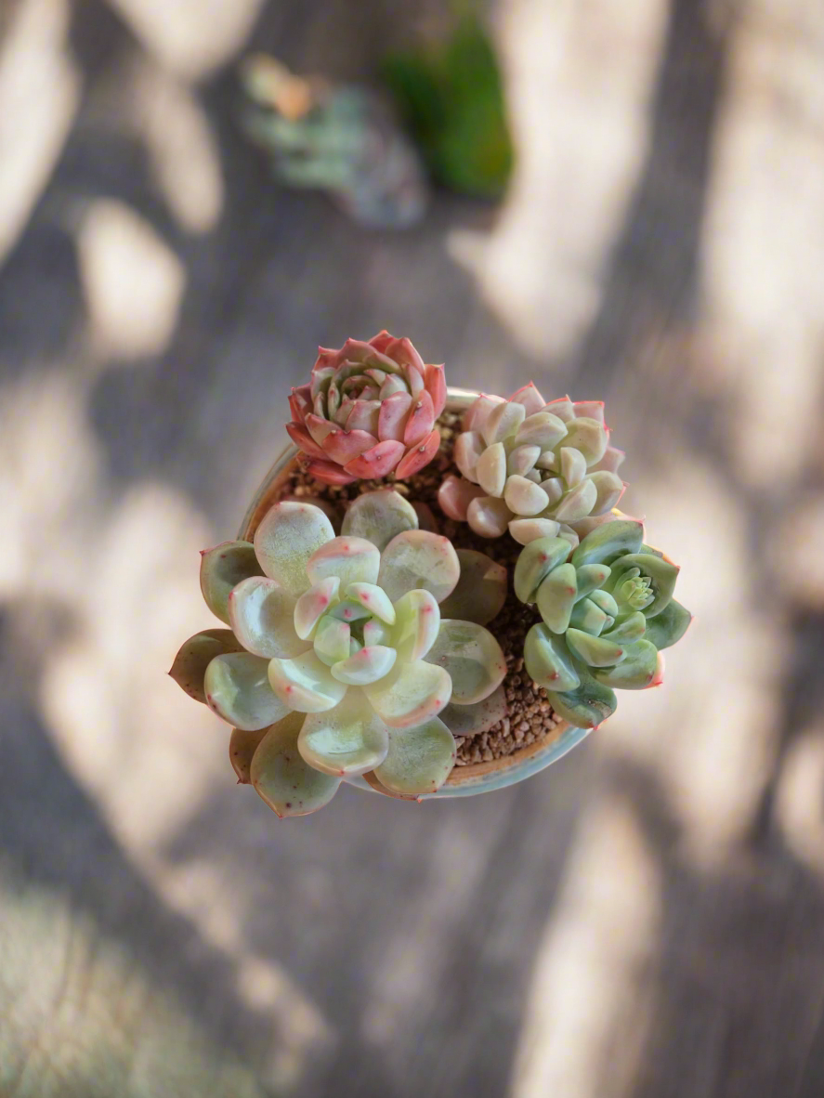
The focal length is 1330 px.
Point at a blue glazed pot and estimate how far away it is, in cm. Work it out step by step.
Location: (462, 773)
Edges: (283, 450), (517, 779)
Size in pixels = √((517 - 283)² + (779 - 450)²) = 404 px
Actual size ≈ 10.0 cm
Depth = focal length × actual size / size in pixels = 1330 × 10.0 / 404 = 32.9 cm
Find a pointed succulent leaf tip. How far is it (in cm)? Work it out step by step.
Location: (289, 772)
Edges: (270, 728), (307, 814)
Size in pixels = √((307 - 270)² + (814 - 728)²) = 94 px
Actual size ≈ 2.0 cm
Depth = focal length × actual size / size in pixels = 1330 × 2.0 / 94 = 28.3 cm
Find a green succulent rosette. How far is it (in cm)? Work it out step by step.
Location: (346, 651)
Edges: (191, 694), (501, 605)
Size in pixels = √((501 - 191)² + (694 - 605)²) = 323 px
Actual size ≈ 6.9 cm
Depth = focal length × actual size / size in pixels = 1330 × 6.9 / 323 = 28.4 cm
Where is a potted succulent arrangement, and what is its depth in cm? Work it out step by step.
Location: (425, 591)
Edges: (223, 718), (623, 454)
Size in pixels = √((623 - 223)² + (718 - 454)²) = 479 px
Actual size ≈ 10.5 cm
Depth = focal length × actual size / size in pixels = 1330 × 10.5 / 479 = 29.2 cm
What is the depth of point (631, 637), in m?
0.285
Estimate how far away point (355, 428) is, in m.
0.290
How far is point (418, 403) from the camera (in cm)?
29.2
